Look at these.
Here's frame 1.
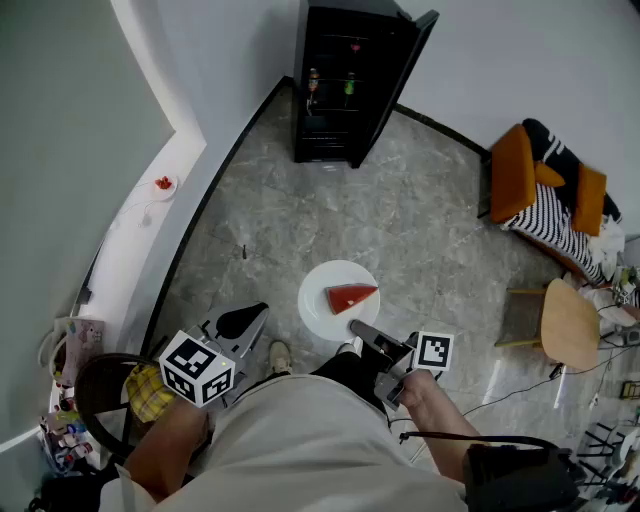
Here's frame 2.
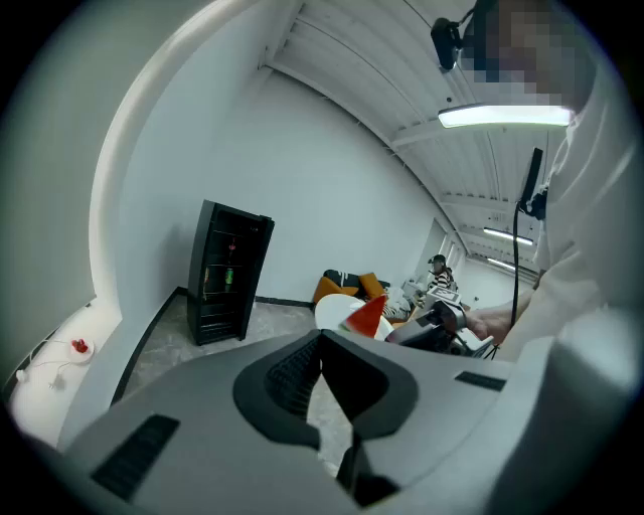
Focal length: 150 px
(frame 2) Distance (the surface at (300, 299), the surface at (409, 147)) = 9.0 ft
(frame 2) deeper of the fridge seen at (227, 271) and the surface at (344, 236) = The surface at (344, 236)
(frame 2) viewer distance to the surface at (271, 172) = 4.6 ft
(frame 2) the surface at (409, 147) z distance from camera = 5.9 ft
